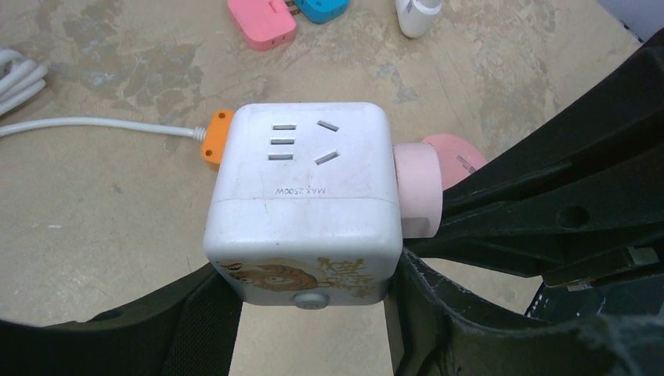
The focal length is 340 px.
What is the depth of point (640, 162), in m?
0.10
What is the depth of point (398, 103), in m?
0.37
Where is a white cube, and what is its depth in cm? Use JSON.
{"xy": [301, 196], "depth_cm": 9.5}
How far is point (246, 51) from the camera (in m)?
0.35
